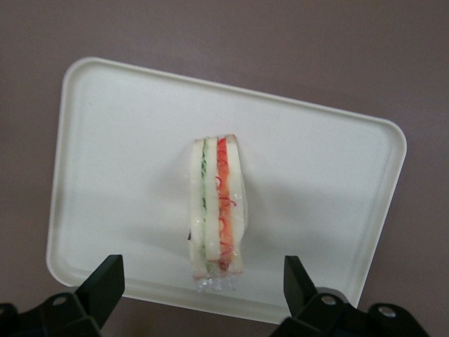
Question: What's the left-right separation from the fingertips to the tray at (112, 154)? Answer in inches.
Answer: About 4.5 inches left.

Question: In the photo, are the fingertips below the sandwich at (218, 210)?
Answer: Yes.

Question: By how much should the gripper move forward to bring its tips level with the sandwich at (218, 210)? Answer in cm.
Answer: About 9.2 centimeters along the axis.

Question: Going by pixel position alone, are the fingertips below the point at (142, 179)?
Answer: Yes.

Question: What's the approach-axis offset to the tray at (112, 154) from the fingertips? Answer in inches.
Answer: Around 6.1 inches to go.

